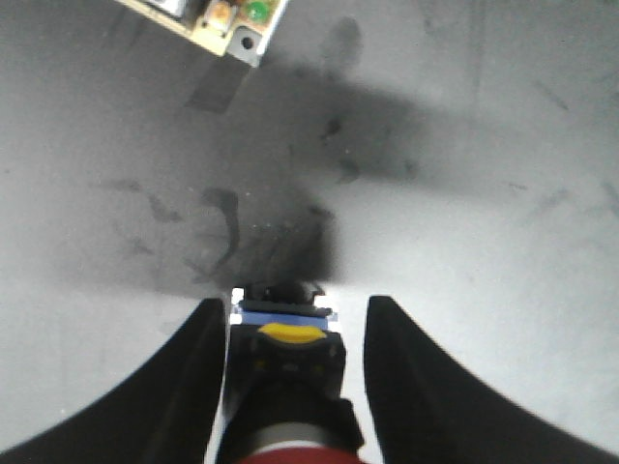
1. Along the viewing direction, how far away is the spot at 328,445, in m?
0.090 metres.
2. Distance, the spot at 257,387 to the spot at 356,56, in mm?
92 millimetres.
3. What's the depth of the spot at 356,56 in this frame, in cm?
13.7 centimetres.
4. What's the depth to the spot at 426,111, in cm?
14.3 centimetres.
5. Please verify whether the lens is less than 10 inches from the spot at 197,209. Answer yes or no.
Yes.
